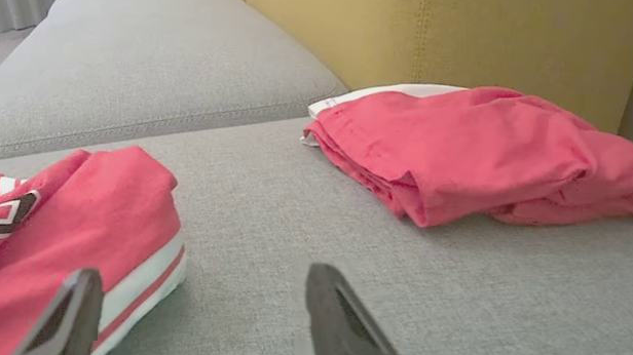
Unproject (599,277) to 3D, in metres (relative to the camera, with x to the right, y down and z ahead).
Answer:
(0.132, 0.049, 0.269)

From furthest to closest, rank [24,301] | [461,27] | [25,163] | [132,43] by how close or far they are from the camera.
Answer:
1. [132,43]
2. [461,27]
3. [25,163]
4. [24,301]

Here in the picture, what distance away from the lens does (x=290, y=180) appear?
0.344 m

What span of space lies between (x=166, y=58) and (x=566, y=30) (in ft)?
1.595

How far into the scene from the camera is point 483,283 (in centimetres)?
25.7

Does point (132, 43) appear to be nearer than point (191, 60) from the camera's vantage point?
No

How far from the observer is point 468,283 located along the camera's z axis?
10.09 inches

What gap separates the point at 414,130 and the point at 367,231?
77mm

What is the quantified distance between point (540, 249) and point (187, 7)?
98.4cm

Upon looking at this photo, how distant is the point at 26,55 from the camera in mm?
829

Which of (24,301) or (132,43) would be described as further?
(132,43)

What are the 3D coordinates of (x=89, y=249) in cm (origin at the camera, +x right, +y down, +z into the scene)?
(-8.8, 2.8, 18.5)

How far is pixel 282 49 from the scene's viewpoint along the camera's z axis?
0.785 meters

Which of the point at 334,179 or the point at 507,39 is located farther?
the point at 507,39

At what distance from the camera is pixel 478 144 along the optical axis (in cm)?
31.0

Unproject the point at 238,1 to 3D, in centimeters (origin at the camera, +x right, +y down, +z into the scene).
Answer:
(-18.2, -40.7, 121.4)

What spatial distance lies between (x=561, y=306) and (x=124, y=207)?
19.8 cm

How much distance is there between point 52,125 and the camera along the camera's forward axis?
576 mm

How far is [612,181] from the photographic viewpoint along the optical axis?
28.9 cm

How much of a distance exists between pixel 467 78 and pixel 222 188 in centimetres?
40.9

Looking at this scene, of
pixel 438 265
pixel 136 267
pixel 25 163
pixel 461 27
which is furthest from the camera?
pixel 461 27

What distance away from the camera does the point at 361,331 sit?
91 mm

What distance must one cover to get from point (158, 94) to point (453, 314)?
495 millimetres
